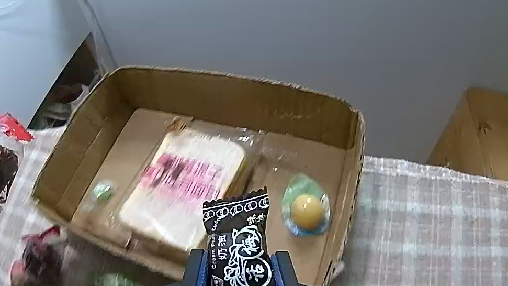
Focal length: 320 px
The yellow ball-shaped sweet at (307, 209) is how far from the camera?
25.0 cm.

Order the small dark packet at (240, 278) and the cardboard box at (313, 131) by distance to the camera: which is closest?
The small dark packet.

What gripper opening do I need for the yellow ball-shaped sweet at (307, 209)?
2.7 cm.

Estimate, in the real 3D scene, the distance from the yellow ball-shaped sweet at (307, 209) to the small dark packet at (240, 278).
15.1 cm.

